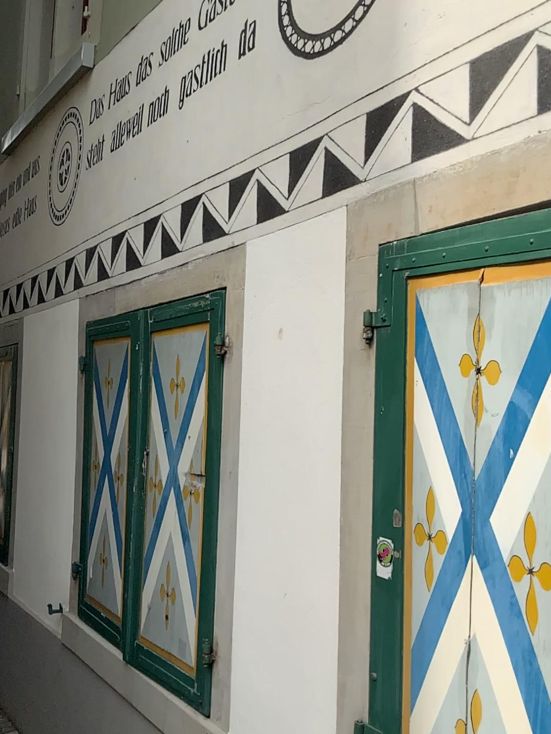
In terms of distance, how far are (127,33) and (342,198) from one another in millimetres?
2393

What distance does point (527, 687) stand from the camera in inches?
67.6

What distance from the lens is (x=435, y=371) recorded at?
2.01 meters

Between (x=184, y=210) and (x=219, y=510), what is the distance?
3.92 ft

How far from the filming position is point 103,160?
4201mm

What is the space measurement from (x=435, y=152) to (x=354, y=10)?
64 cm

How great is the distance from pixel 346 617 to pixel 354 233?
1.05 meters

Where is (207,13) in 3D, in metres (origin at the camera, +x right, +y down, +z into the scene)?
(-0.28, -1.45, 3.32)

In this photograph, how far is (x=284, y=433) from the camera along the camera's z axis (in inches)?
102

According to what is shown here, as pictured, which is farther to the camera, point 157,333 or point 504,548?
point 157,333

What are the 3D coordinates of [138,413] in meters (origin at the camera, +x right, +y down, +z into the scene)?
(-0.59, 0.20, 3.54)

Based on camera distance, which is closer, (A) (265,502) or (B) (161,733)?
(A) (265,502)

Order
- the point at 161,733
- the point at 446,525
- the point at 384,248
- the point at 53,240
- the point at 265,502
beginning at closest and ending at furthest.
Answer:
the point at 446,525 → the point at 384,248 → the point at 265,502 → the point at 161,733 → the point at 53,240

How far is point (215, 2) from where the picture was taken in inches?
129

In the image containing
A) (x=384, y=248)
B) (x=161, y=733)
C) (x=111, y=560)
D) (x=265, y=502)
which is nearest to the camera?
(x=384, y=248)

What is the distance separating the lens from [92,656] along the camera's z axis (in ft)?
12.7

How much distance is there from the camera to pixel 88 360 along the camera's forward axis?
4.25 metres

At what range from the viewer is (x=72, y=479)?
427 centimetres

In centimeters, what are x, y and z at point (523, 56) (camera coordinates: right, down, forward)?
(55, -69, 182)

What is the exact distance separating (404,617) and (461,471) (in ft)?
1.40

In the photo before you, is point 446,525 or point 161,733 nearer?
point 446,525

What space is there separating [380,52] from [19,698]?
4.26m

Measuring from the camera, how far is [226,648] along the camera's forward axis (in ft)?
9.20
